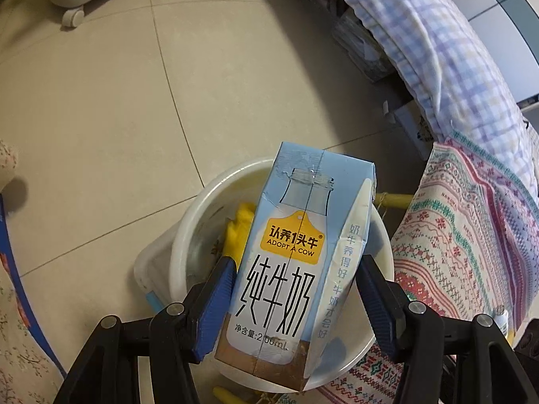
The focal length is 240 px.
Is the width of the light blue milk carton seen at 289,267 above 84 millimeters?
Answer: no
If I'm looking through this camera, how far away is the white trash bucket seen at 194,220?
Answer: I'd say 139 millimeters.
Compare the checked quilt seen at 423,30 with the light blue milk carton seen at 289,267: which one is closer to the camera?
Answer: The light blue milk carton, it seems.
